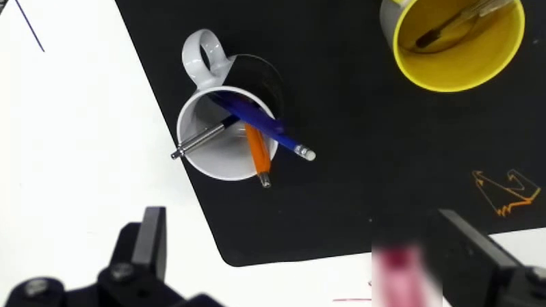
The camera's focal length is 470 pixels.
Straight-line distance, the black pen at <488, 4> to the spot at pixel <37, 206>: 54.3 centimetres.
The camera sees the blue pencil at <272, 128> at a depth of 37.3 centimetres.
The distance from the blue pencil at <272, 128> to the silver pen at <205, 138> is 7.1 centimetres.
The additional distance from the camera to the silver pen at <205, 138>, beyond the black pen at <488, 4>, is 7.2 centimetres.
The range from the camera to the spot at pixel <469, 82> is 37.0 centimetres.
